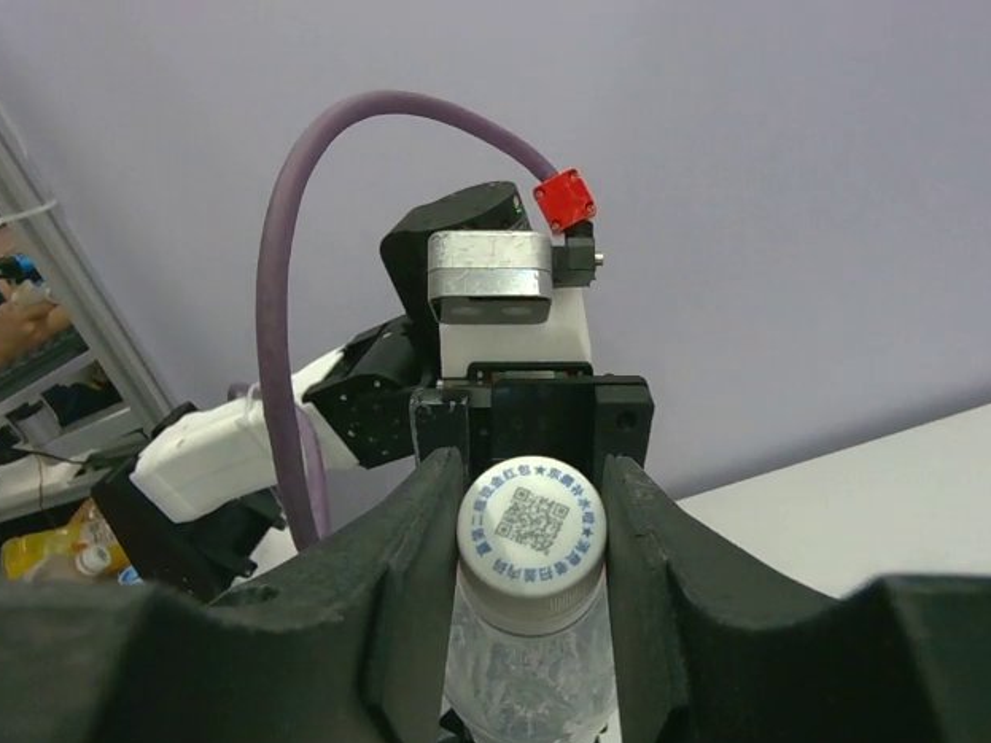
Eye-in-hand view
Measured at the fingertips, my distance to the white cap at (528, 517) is 22 mm.
